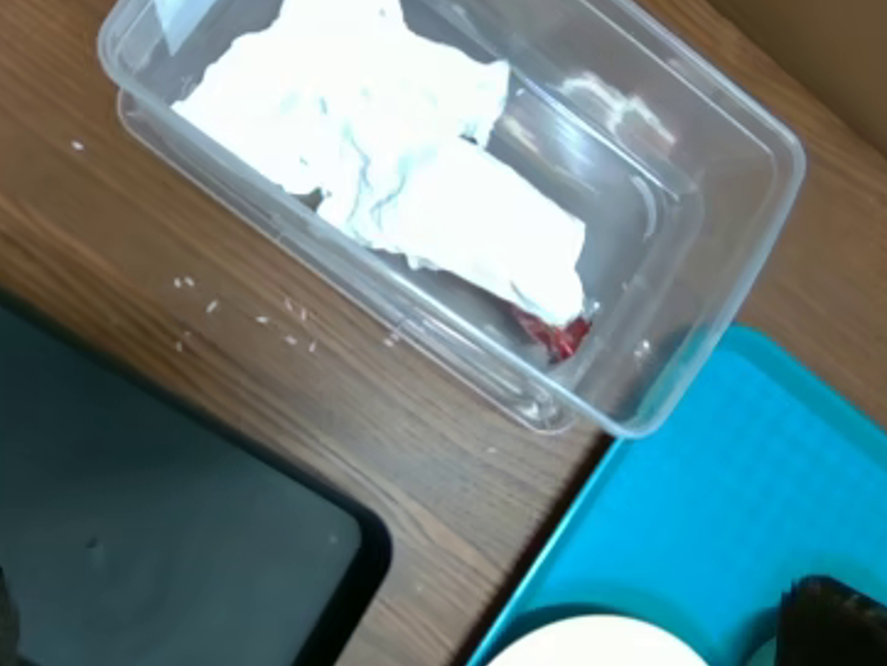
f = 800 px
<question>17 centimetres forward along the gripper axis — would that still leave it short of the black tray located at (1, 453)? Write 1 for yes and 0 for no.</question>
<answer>1</answer>
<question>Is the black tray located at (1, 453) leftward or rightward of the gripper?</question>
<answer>left</answer>
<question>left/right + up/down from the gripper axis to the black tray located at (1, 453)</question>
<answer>left by 21.0 centimetres and down by 17.1 centimetres</answer>
